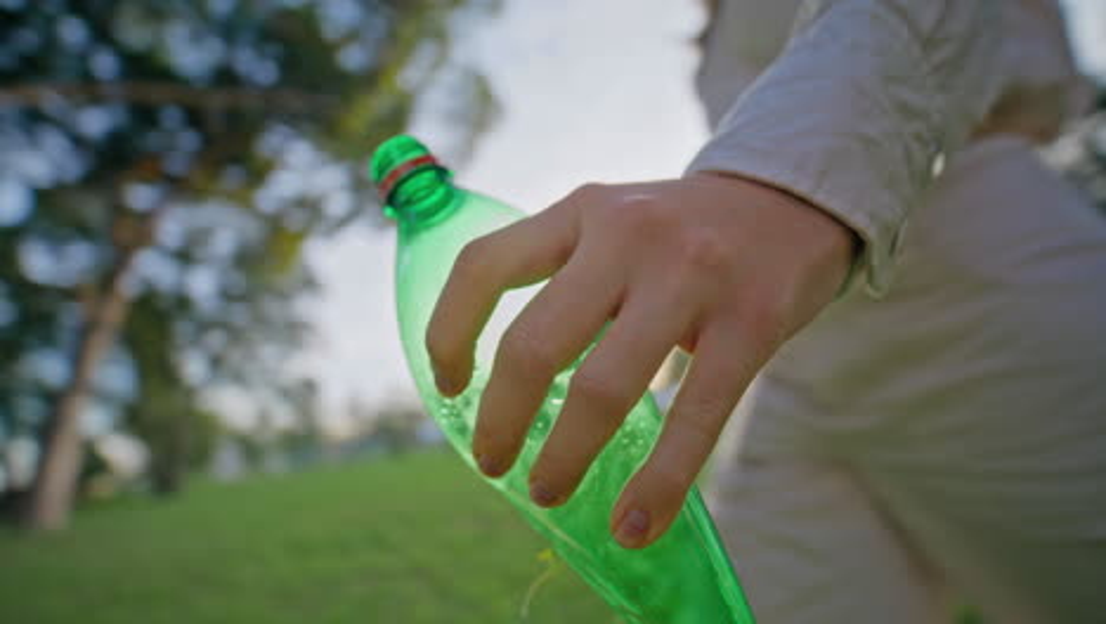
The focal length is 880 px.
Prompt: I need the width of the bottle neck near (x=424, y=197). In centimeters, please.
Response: 2.6 cm

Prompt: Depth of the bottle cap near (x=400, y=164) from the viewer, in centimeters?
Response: 41.8 cm

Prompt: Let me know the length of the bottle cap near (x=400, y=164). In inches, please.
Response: 1.2 in

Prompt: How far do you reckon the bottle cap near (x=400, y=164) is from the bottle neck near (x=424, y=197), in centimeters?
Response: 2.2 cm

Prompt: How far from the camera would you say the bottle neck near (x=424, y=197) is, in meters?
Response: 0.433 m

